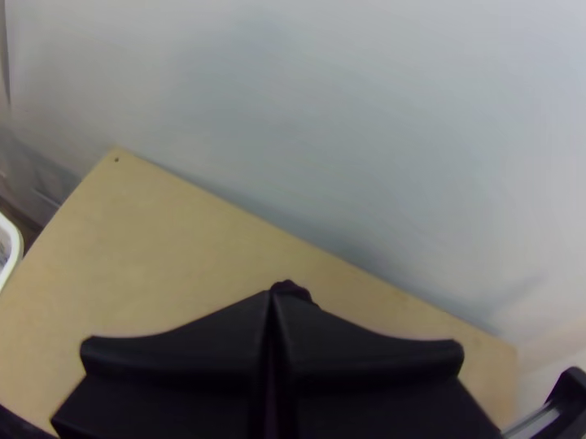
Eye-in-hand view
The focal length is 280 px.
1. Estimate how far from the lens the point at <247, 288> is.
385 mm.
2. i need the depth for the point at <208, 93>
322 mm.
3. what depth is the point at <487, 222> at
393 mm.
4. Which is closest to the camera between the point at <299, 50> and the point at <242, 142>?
The point at <299, 50>.
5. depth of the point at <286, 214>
466 mm.
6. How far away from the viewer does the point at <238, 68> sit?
292 mm.
